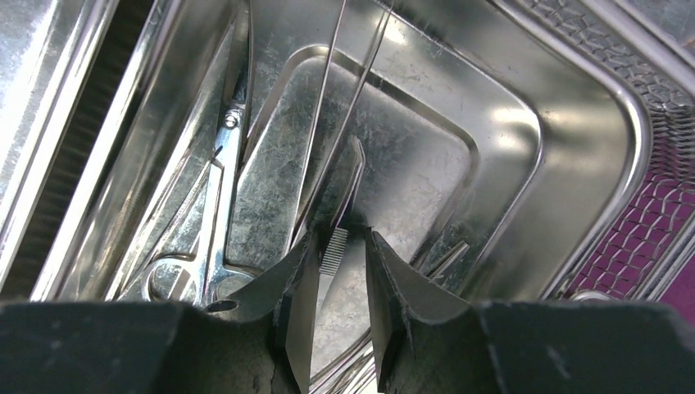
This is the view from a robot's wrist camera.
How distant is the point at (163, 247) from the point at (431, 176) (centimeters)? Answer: 12.0 cm
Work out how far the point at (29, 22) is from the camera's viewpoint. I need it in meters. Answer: 0.122 m
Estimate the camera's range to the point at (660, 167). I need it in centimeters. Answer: 12.0 cm
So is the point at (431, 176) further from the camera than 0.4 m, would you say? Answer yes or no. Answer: no
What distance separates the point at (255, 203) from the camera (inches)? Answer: 5.9 in
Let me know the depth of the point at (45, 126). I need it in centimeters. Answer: 9.1 cm
